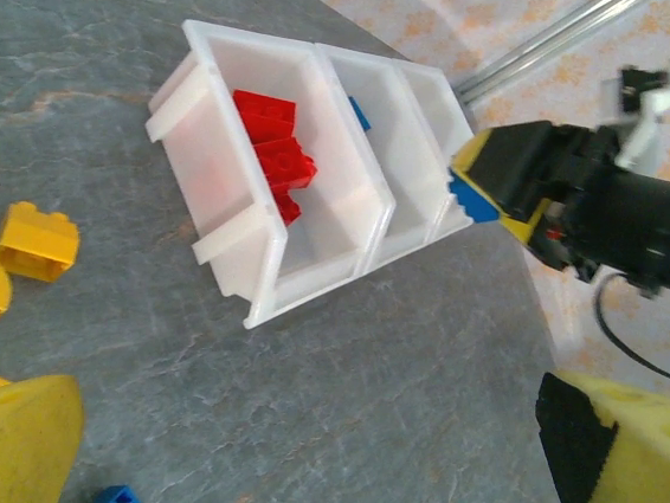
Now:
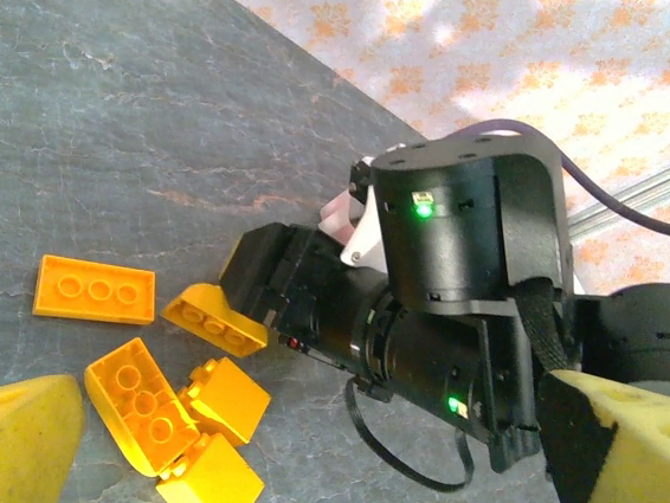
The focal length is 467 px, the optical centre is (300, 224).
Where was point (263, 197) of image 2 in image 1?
[50, 95]
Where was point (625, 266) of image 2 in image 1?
hidden
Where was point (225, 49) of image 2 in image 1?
out of view
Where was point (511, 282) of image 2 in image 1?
moved
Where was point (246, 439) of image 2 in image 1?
hidden
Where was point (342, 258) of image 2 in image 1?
moved
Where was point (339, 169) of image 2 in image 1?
[177, 43]
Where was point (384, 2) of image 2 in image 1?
out of view
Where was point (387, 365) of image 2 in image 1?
moved
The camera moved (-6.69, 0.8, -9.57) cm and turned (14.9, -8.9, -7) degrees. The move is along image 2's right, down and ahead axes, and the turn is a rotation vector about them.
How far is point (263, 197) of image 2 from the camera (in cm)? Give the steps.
In image 1: (50, 95)
Lens distortion: small
Without the rotation = (50, 95) rotated by (-14.9, 8.9, 7) degrees = (153, 202)
Shift in x = 153 − 263 = -110 px
Pixels from centre = 153 − 300 = -147 px
Depth = (focal length × move right − pixels from centre × move ahead) / shift = (467 × (-6.69) − (-147) × (-9.57)) / (-110) = (-3124.23 − 1406.79) / (-110) = -4531.02 / (-110) = 41.2 cm
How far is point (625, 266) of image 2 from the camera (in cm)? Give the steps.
In image 1: hidden, so can't triangulate
Depth ≈ 81.3 cm
